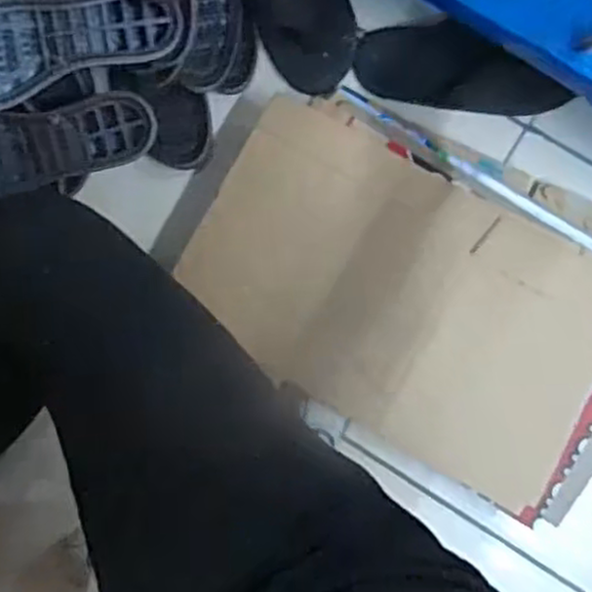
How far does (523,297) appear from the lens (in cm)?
76.0

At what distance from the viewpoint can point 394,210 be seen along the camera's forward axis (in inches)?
29.48

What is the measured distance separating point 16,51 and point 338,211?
355mm

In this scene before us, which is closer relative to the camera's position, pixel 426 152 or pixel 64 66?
pixel 64 66

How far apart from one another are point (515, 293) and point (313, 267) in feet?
0.676

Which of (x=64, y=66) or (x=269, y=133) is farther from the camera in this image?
(x=269, y=133)

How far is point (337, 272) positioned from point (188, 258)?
0.155m

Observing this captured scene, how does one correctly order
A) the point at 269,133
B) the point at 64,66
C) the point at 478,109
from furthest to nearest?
the point at 478,109, the point at 269,133, the point at 64,66

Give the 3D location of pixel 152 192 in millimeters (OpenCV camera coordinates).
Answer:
(-174, -127, 836)

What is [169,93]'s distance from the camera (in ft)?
2.460

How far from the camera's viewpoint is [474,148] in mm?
827

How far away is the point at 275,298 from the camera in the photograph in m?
0.742

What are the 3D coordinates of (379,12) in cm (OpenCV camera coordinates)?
(9.4, -32.3, 78.6)

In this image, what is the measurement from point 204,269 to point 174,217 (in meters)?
0.092

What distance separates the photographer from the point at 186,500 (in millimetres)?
462

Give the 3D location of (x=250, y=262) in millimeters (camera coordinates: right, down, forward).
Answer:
(-49, -37, 737)

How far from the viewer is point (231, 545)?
0.443m

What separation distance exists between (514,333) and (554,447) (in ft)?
0.390

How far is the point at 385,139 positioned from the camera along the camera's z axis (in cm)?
74.6

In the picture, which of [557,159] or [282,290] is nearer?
[282,290]

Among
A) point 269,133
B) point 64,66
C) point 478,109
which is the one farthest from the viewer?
point 478,109

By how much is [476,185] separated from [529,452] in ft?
0.897

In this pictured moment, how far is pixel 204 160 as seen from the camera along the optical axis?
2.563 feet
